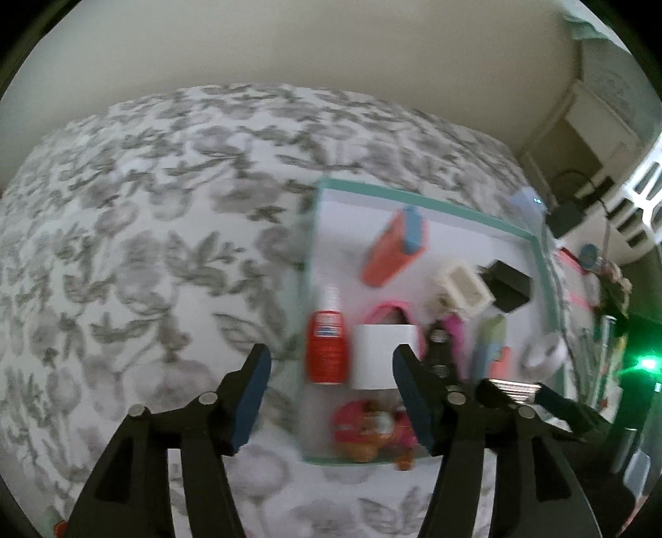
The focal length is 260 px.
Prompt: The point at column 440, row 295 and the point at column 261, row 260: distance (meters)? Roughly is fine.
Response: 0.16

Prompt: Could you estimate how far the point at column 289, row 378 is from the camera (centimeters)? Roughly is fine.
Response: 18

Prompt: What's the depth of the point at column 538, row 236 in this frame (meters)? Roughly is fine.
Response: 0.30

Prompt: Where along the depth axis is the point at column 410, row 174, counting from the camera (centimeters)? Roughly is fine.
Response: 29

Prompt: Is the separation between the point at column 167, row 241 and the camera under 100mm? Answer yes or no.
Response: No.

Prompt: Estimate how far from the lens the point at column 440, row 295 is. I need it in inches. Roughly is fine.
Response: 8

